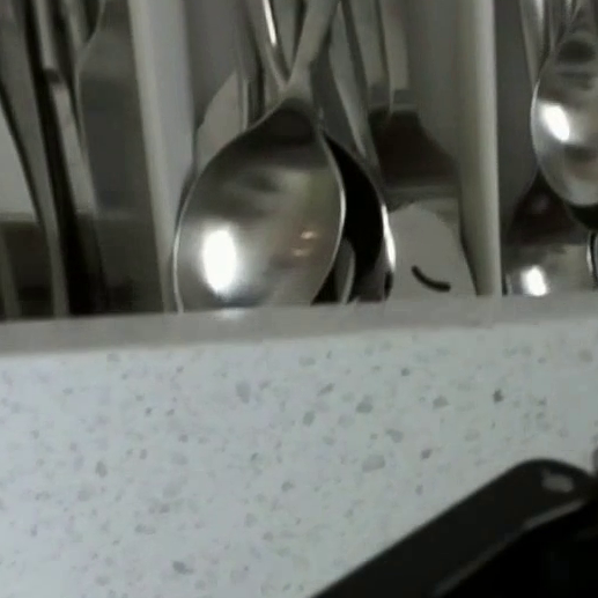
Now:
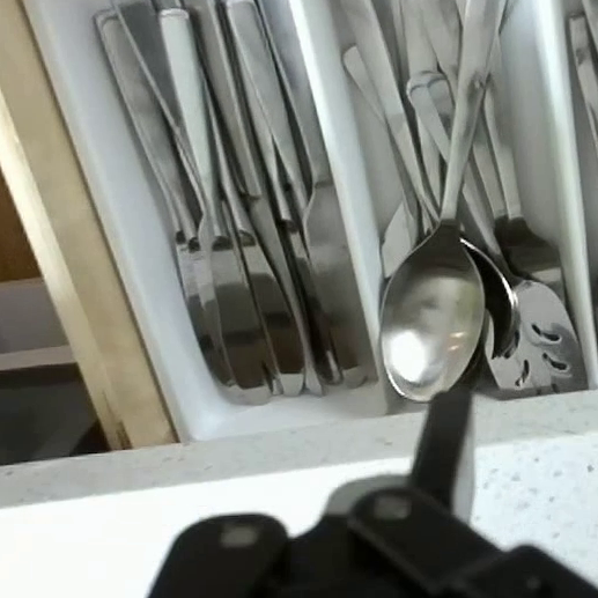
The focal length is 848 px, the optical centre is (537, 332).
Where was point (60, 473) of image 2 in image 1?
out of view
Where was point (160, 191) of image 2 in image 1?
out of view
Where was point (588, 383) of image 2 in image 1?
hidden
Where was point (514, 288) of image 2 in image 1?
[390, 210]
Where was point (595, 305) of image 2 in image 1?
[504, 245]
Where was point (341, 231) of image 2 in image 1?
[135, 91]
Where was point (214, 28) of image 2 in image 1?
out of view
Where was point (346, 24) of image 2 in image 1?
out of view
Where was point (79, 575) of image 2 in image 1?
out of view
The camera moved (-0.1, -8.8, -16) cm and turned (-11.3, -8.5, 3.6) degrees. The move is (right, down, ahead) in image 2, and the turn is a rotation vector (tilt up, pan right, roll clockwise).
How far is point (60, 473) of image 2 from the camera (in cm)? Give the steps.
In image 1: out of view, so can't triangulate
Depth ≈ 39.1 cm
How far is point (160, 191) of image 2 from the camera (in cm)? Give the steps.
In image 1: out of view, so can't triangulate
Depth ≈ 46.5 cm
